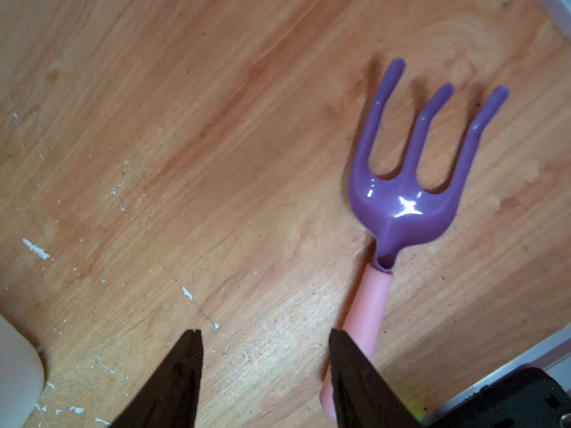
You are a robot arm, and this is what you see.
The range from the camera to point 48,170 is 186 mm.
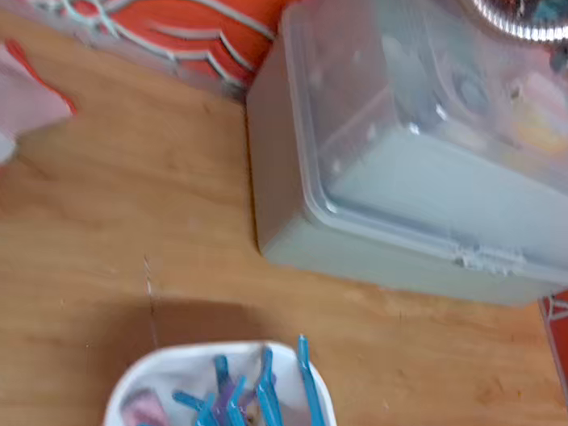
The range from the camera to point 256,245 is 522 mm.
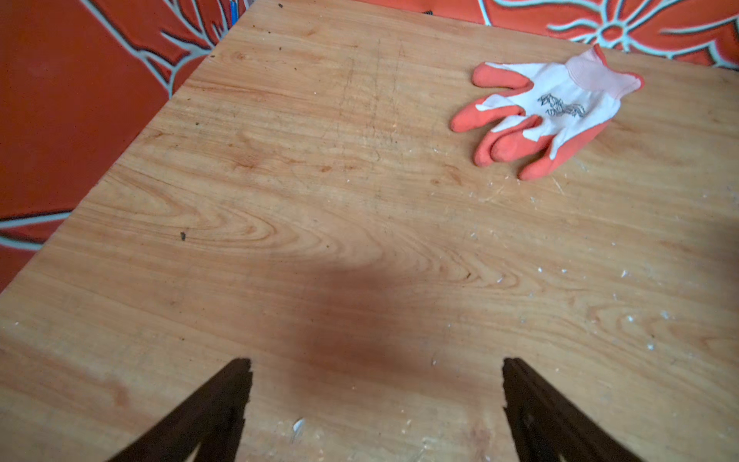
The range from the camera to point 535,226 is 212 mm.
